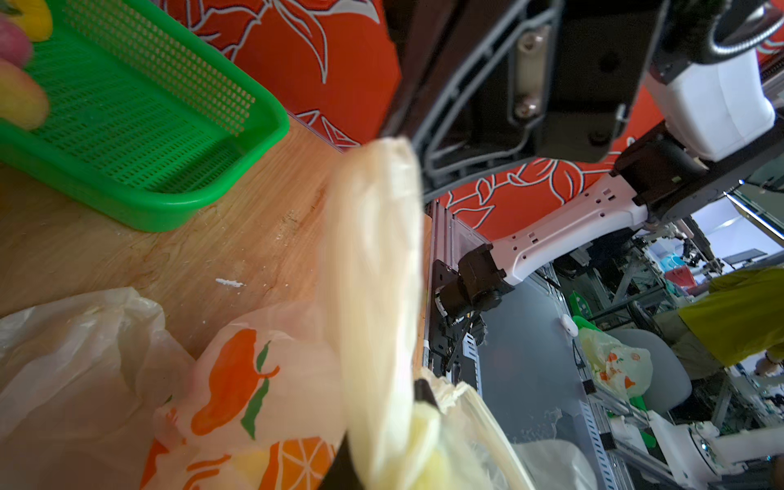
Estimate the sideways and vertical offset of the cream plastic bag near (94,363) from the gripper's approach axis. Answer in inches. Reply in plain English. To line the gripper up with the cream plastic bag near (94,363) in its own frame, it should move 9.6 inches to the left and 3.8 inches down.
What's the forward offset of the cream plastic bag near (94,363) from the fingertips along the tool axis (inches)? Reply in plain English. The forward distance from the fingertips along the gripper's axis to the cream plastic bag near (94,363) is 3.6 inches.
